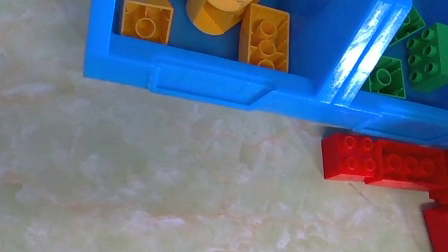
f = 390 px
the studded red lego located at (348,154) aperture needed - 38 mm
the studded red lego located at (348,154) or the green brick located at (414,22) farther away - The green brick
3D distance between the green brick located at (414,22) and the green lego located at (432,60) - 39 mm
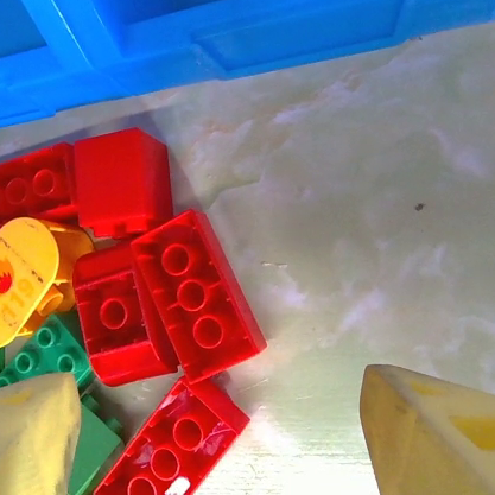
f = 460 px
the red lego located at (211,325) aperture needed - 34 mm
